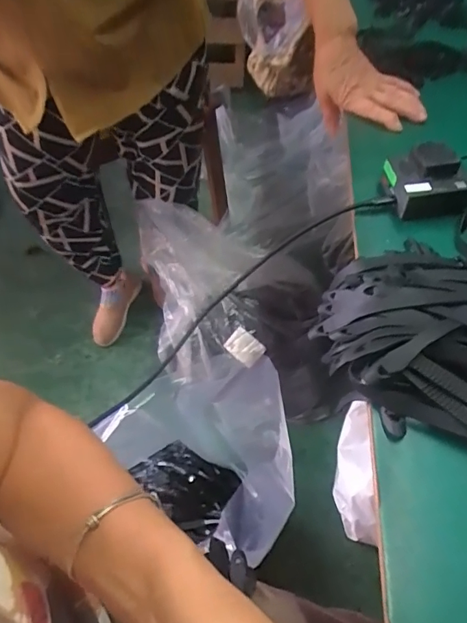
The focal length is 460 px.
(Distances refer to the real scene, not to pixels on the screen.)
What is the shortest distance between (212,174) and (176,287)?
0.33m

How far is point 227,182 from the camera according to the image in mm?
1795

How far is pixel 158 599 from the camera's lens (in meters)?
0.21

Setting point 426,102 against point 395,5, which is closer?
point 426,102

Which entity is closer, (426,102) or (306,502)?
(426,102)

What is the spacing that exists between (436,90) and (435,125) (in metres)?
0.10

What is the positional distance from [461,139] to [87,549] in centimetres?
54.0

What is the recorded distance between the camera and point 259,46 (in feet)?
6.10

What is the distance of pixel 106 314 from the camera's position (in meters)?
1.35

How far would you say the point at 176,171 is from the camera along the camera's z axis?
1036 mm

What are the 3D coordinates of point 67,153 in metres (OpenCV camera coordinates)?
(-0.362, -0.343, 1.021)

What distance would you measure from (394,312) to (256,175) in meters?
1.45

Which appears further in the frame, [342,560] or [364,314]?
[342,560]

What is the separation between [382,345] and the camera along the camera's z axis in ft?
1.18

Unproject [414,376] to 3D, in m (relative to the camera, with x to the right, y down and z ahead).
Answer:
(0.137, 0.049, 0.348)

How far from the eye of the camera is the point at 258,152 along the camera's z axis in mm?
1756

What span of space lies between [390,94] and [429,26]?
0.23 m

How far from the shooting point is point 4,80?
0.89 metres

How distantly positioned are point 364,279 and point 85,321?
3.766ft

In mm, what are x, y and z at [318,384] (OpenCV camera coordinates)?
(204, 177, 1105)

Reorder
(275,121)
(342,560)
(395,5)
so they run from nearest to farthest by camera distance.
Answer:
1. (395,5)
2. (342,560)
3. (275,121)

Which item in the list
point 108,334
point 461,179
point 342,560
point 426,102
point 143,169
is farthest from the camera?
point 108,334

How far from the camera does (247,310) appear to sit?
108.3 centimetres
